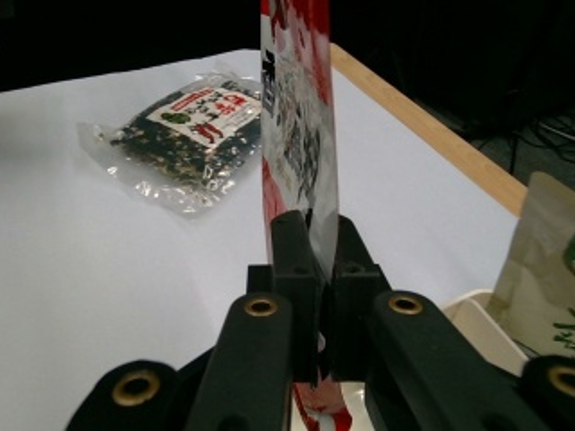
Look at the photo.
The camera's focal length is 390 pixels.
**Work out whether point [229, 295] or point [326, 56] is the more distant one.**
point [229, 295]

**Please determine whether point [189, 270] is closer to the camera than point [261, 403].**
no

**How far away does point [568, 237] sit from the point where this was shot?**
around 18.7cm

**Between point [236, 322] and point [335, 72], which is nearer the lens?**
point [236, 322]

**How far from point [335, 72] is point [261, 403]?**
around 62.4cm

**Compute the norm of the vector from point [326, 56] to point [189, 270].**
around 30.2cm

